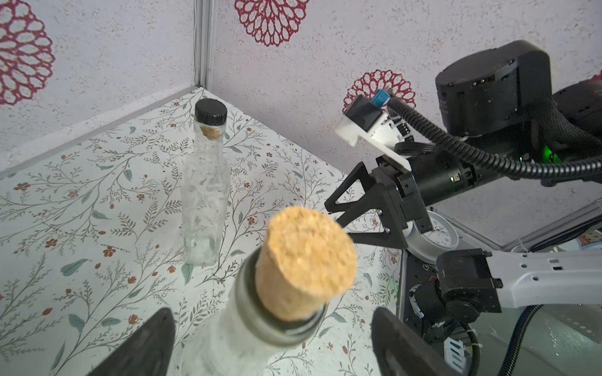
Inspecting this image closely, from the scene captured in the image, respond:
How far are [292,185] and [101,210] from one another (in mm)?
379

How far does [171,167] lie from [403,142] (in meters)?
0.437

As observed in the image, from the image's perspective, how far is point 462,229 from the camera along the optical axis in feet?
2.314

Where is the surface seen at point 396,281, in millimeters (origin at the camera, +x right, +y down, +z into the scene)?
(191, 181, 487)

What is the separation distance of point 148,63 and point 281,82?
34.3 centimetres

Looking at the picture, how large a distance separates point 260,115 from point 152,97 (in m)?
0.305

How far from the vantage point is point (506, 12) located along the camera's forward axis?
17.80 inches

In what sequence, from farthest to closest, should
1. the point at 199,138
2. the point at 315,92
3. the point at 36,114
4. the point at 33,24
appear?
the point at 315,92 > the point at 36,114 > the point at 33,24 > the point at 199,138

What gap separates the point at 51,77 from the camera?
1.179 feet

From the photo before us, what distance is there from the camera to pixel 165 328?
8.0 centimetres

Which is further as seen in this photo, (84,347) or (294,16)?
(294,16)

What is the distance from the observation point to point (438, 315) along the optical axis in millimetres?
417

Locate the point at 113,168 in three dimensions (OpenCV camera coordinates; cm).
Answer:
(-36.9, -3.5, 40.5)

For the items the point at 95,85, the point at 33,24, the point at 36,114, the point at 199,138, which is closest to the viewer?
the point at 199,138

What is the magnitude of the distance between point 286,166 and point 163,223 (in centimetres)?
31.4

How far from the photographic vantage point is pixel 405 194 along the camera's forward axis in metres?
0.234

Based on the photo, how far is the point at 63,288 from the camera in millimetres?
273

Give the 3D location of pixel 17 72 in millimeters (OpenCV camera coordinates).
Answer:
(-460, -178, 316)

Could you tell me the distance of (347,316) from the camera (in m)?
0.401

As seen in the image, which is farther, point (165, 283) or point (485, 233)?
point (485, 233)

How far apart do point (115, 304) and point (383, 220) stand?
0.364 m

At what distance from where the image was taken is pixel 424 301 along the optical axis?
17.03 inches
